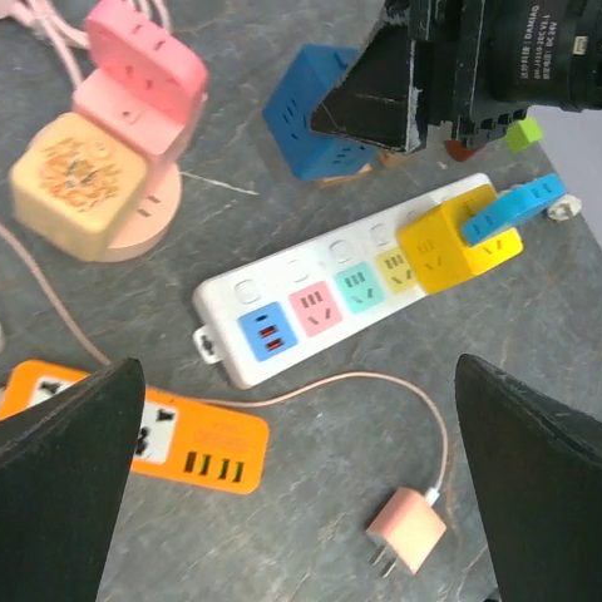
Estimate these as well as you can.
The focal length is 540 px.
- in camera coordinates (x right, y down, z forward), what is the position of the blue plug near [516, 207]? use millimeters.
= (135, -61, 347)
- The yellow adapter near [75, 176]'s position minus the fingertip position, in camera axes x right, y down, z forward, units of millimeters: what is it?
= (-122, -87, 143)
